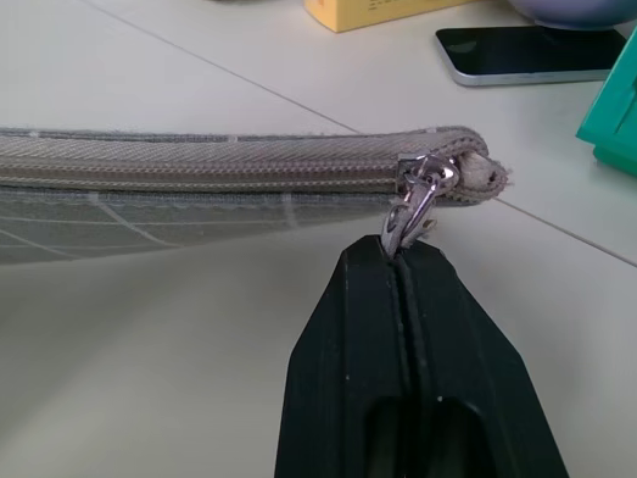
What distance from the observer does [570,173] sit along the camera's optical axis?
9.79 inches

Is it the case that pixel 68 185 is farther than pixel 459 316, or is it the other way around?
pixel 68 185

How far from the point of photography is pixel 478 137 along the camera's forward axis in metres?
0.088

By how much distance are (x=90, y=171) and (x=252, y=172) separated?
0.029 m

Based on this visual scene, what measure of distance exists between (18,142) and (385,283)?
0.234ft

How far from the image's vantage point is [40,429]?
0.170 meters

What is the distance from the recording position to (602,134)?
0.742 feet

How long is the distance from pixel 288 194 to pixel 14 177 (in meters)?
0.051

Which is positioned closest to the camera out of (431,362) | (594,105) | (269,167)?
(431,362)

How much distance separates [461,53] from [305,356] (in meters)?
0.317

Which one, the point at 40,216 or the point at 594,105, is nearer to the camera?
the point at 40,216

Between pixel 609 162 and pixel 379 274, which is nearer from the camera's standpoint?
pixel 379 274

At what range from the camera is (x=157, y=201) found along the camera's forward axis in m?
0.091

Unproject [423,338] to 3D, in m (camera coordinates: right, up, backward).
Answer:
(0.014, -0.013, -0.064)

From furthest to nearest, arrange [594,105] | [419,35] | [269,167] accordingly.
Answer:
[419,35]
[594,105]
[269,167]

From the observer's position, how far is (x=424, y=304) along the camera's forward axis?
6.8cm

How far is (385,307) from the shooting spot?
6.9cm

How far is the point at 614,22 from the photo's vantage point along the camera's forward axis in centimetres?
33.5

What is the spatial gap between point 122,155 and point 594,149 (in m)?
0.248

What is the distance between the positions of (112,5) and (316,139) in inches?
16.74

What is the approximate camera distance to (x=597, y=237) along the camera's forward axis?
21.9cm

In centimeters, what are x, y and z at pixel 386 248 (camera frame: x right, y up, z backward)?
(1.2, -0.2, -8.2)

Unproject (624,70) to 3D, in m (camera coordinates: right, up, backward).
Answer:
(0.147, 0.081, -0.222)
